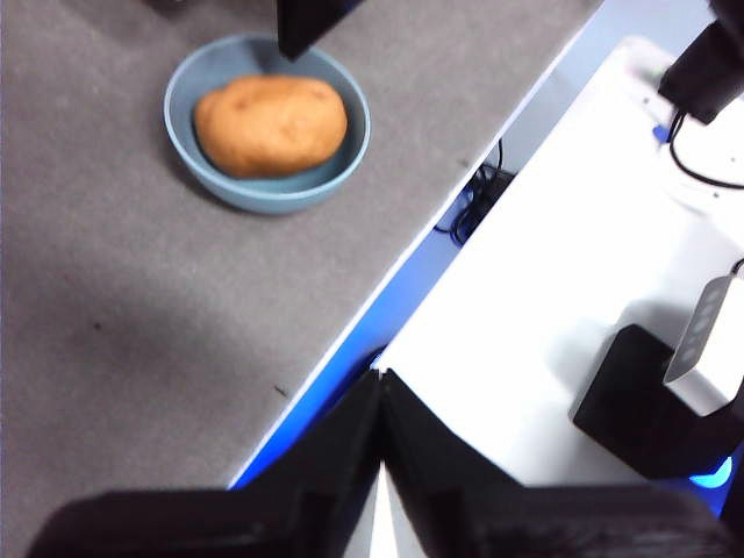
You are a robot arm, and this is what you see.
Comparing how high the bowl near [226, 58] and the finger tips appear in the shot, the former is higher.
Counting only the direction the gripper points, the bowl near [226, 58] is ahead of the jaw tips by 25.9cm.
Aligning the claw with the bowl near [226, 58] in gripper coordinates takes 9.9cm left and 8.5cm up.
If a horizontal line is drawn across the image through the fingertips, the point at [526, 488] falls below it.
